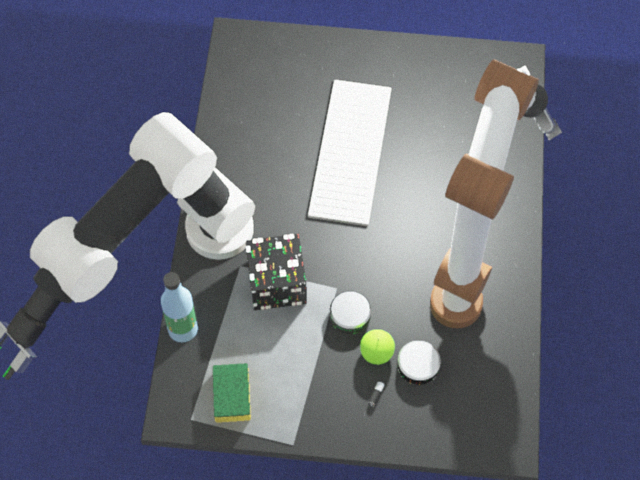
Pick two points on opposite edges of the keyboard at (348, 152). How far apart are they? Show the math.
Real size ≈ 12.8 cm
Opposite edges: (321, 148), (378, 157)
Size in the image = √((378 − 321)² + (157 − 148)²) = 58 px
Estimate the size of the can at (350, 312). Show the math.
Real size ≈ 8.8 cm
Opposite edges: (350, 291), (350, 333)
Size in the image = 333 − 291 = 42 px
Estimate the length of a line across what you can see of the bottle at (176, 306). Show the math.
Real size ≈ 5.8 cm
Opposite edges: (163, 310), (192, 303)
Size in the image = √((192 − 163)² + (310 − 303)²) = 30 px
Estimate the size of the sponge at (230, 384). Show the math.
Real size ≈ 11.4 cm
Opposite edges: (229, 364), (232, 421)
Size in the image = √((232 − 229)² + (421 − 364)²) = 57 px
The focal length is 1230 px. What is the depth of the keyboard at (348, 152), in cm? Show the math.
Distance from the camera = focal length × real size ÷ size in the image = 1230 × 12.8 ÷ 58 = 271.4 cm
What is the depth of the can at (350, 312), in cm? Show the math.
Distance from the camera = focal length × real size ÷ size in the image = 1230 × 8.8 ÷ 42 = 257.7 cm
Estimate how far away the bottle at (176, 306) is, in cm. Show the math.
Distance from the camera = focal length × real size ÷ size in the image = 1230 × 5.8 ÷ 30 = 237.8 cm
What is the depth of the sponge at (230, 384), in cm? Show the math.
Distance from the camera = focal length × real size ÷ size in the image = 1230 × 11.4 ÷ 57 = 246.0 cm
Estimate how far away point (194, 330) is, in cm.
250.5
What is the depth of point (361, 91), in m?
2.793
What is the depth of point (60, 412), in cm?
311.1
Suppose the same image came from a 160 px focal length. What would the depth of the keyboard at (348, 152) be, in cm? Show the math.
Distance from the camera = focal length × real size ÷ size in the image = 160 × 12.8 ÷ 58 = 35.3 cm
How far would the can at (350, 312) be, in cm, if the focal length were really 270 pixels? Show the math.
Distance from the camera = focal length × real size ÷ size in the image = 270 × 8.8 ÷ 42 = 56.6 cm
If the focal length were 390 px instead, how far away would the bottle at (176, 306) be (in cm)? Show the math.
Distance from the camera = focal length × real size ÷ size in the image = 390 × 5.8 ÷ 30 = 75.4 cm
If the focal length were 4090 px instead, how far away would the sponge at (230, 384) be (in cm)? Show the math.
Distance from the camera = focal length × real size ÷ size in the image = 4090 × 11.4 ÷ 57 = 818.0 cm
